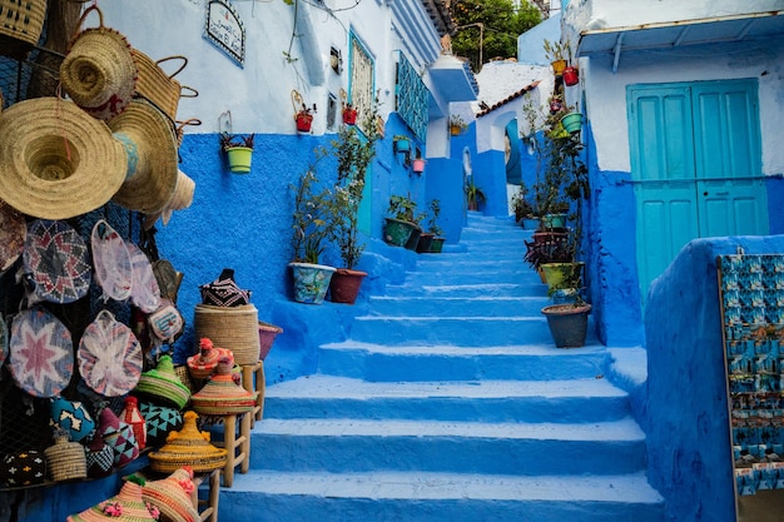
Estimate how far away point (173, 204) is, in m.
3.637
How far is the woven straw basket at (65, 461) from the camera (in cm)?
275.2
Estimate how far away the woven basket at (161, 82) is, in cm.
328.3
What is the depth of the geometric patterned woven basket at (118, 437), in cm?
308.6
